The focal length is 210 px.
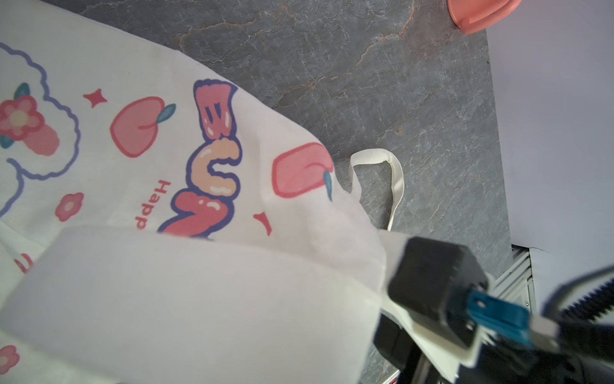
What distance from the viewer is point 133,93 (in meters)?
0.23

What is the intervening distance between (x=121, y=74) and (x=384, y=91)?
1.191 feet

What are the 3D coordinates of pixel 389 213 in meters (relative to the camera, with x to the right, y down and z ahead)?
(0.147, 0.041, 0.391)

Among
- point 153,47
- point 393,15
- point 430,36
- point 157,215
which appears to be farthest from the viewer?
point 430,36

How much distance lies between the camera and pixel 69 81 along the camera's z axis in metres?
0.21

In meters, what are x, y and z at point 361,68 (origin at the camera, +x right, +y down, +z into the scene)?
(0.086, -0.184, 0.352)

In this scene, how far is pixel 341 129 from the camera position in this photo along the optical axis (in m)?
0.34

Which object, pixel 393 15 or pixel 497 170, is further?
pixel 497 170

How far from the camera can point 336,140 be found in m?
0.34

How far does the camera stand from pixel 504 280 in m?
0.56

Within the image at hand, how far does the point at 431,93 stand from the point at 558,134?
29.7 centimetres

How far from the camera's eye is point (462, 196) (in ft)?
1.55

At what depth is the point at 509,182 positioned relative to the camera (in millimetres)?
545

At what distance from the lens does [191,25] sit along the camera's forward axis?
254mm

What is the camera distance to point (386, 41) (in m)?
0.37

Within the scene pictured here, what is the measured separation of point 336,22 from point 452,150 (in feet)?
1.08

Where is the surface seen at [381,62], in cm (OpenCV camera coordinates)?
(12.4, -20.3, 36.8)

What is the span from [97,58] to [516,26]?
2.346ft

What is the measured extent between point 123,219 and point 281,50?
0.870ft

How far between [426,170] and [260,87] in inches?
13.35

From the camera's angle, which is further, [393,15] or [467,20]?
[467,20]

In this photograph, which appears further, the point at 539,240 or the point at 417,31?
the point at 539,240

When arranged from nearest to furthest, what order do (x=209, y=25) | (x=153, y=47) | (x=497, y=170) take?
(x=153, y=47)
(x=209, y=25)
(x=497, y=170)
